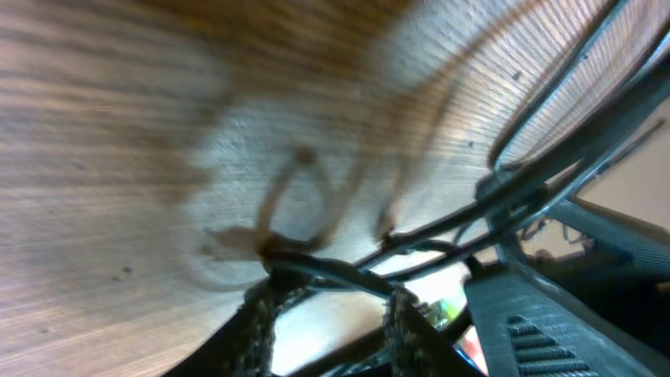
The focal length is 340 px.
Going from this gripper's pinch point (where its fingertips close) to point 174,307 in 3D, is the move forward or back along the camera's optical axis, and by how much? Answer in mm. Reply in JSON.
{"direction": "forward", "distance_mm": 28}

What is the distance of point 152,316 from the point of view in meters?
0.120

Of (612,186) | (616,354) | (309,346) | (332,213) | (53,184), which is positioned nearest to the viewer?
(53,184)

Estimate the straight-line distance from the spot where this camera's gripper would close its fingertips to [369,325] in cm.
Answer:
38.0

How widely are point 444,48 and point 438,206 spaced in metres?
0.129

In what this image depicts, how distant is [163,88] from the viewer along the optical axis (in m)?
0.061

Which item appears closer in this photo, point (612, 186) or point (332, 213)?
point (332, 213)

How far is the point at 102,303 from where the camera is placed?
3.86 inches

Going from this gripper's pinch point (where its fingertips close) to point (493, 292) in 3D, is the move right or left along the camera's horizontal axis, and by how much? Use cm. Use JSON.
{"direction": "right", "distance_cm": 4.5}

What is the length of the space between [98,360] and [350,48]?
138 mm

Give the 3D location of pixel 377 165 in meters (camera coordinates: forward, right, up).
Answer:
(0.128, 0.016, 0.009)

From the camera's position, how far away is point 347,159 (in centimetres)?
11.3

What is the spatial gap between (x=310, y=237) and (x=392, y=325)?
0.061 m

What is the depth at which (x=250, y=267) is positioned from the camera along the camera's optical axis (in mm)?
133

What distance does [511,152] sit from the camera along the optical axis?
0.211 metres

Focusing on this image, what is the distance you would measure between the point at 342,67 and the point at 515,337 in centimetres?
9.0

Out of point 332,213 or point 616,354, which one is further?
point 332,213

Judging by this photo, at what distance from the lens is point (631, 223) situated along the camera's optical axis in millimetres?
131

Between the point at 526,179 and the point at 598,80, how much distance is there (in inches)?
4.77

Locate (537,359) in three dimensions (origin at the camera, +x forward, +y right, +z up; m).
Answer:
(0.098, 0.059, -0.049)

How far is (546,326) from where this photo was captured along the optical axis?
0.299ft

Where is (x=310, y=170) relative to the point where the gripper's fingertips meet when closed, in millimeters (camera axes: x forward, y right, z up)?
(11, -7, 40)

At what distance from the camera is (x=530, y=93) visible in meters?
0.157

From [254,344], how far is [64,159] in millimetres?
51

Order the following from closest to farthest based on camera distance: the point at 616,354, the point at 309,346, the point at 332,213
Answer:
the point at 616,354, the point at 332,213, the point at 309,346

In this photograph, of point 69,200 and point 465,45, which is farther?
point 465,45

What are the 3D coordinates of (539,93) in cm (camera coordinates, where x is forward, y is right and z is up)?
(16.3, 9.9, 4.7)
